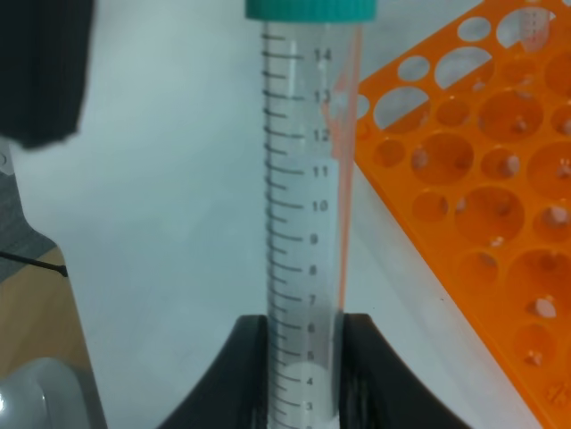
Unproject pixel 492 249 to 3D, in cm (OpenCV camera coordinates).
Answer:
(8.5, 1.4, 22.8)

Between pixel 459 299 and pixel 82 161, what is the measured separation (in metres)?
0.305

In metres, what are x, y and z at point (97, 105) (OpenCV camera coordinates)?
(-0.152, -0.088, 0.437)

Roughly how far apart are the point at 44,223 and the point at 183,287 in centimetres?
14.0

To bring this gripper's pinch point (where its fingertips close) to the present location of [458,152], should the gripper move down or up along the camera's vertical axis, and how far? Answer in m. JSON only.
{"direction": "up", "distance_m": 0.059}

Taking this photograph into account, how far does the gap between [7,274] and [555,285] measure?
1739 millimetres

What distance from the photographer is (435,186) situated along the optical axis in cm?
24.6

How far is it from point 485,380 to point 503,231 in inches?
5.68

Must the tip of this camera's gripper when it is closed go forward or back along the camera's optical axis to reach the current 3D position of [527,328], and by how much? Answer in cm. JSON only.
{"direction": "forward", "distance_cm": 9.8}

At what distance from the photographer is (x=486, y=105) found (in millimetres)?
257

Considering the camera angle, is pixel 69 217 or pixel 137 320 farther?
pixel 69 217

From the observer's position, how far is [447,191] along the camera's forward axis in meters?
0.244

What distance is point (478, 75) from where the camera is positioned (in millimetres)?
280

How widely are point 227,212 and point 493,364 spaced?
264 millimetres

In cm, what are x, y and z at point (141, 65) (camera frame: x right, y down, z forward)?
(-11.6, -11.9, 43.4)

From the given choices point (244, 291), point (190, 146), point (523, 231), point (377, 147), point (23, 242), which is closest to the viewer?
point (523, 231)

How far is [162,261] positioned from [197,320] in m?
0.051

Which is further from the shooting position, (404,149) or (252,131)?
(252,131)

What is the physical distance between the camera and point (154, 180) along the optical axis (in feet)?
1.268

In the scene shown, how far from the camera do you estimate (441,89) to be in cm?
26.2

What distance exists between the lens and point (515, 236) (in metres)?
0.229

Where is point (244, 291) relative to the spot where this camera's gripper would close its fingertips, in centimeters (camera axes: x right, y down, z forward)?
(-2.9, 1.6, 20.7)

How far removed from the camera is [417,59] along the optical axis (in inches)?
10.95

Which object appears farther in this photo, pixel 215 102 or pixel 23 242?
pixel 23 242

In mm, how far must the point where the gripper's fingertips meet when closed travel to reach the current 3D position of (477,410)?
38

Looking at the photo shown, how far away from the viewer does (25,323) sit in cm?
157.2

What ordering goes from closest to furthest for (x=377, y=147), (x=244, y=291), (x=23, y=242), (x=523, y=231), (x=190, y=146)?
(x=523, y=231)
(x=377, y=147)
(x=244, y=291)
(x=190, y=146)
(x=23, y=242)
